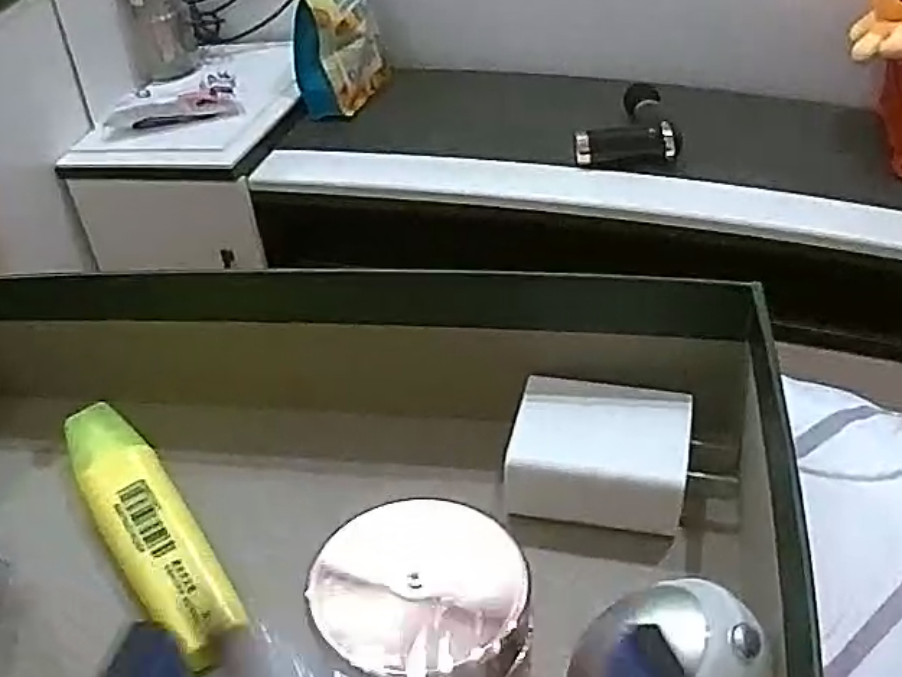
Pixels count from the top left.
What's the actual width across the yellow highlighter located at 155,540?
2.5 cm wide.
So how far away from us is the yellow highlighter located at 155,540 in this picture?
Close to 23.7 cm.
